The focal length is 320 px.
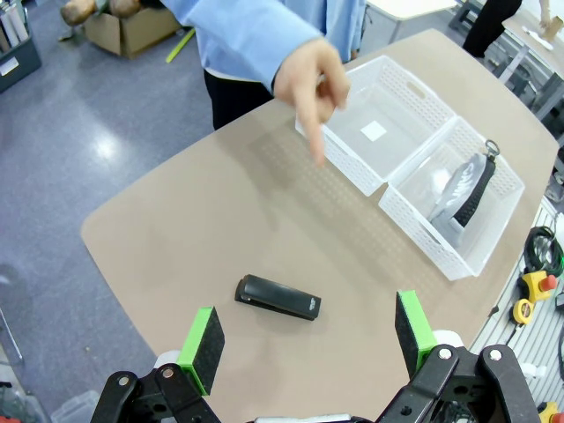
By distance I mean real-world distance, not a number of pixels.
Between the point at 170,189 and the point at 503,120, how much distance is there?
2.908ft

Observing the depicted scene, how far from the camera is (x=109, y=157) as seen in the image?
1.542 meters

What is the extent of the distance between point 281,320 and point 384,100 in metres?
0.525

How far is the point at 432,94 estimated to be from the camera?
23.90 inches

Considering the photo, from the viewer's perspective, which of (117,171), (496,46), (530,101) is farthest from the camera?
(496,46)

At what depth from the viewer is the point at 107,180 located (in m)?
1.484

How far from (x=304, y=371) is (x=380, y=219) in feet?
0.931

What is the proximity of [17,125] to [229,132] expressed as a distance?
2021 mm

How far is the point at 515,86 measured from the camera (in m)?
1.886

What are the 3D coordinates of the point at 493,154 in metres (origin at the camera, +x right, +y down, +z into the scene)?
(0.438, -0.130, 0.558)

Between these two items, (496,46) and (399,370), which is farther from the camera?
(496,46)

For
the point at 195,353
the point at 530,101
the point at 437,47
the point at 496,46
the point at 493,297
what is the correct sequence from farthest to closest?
the point at 496,46
the point at 530,101
the point at 437,47
the point at 493,297
the point at 195,353

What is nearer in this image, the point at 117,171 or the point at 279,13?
the point at 279,13

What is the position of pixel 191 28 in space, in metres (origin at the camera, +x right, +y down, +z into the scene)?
(-0.691, -1.419, 2.051)

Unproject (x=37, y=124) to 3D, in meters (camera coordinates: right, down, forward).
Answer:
(-1.598, -0.601, 1.578)

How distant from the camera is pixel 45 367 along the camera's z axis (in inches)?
40.72

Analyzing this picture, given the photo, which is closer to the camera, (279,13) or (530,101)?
(279,13)

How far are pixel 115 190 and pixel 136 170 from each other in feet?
0.508

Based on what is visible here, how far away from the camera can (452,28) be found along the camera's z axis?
8.414ft

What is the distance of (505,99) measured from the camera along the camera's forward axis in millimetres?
793

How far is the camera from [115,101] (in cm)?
170.9

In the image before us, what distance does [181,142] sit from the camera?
1637 millimetres

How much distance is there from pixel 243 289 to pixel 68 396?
1.262 metres
